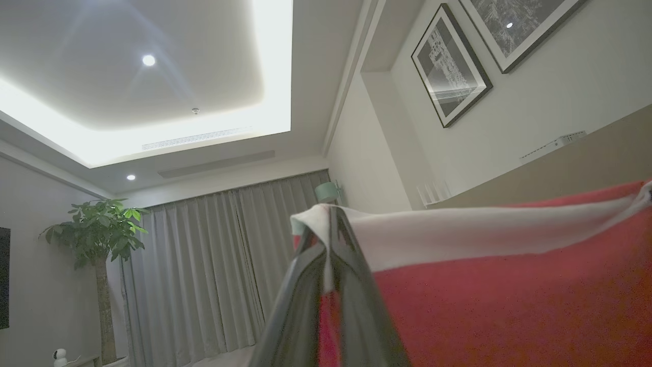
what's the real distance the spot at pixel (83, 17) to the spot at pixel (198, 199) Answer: Close to 2.36 metres.
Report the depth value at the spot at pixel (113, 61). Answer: It's 1.78 metres away.
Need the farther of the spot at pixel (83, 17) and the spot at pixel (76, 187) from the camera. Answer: I think the spot at pixel (76, 187).
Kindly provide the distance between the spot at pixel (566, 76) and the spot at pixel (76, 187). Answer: 4.04 metres
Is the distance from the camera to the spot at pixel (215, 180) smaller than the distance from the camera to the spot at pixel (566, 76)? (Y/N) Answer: N
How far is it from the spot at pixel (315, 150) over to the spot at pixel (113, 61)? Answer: Straight line: 2.45 metres.
